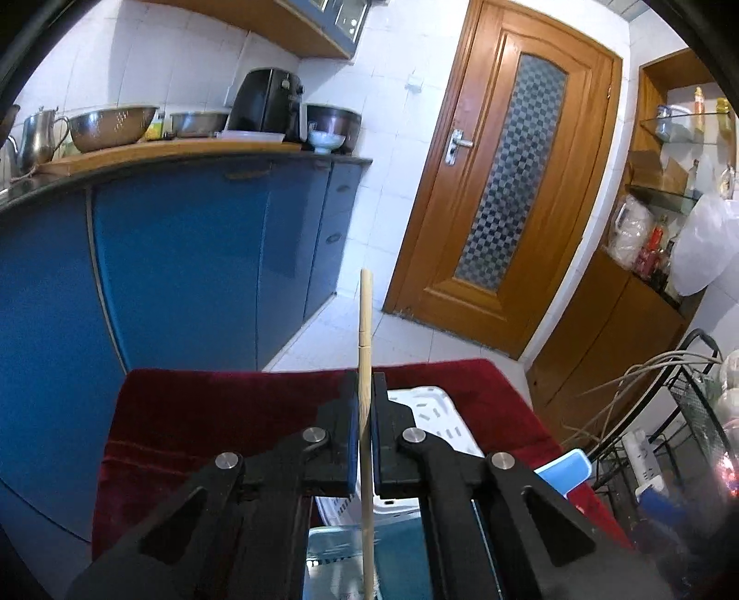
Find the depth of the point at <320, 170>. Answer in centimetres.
approx. 86.4 centimetres
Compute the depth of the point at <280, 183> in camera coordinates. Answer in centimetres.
approx. 67.9 centimetres
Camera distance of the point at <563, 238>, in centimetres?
approx. 114.8 centimetres
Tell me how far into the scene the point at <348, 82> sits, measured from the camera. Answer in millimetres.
approx. 1085 millimetres
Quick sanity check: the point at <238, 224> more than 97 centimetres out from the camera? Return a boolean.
false
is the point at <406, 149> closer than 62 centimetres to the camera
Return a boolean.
false
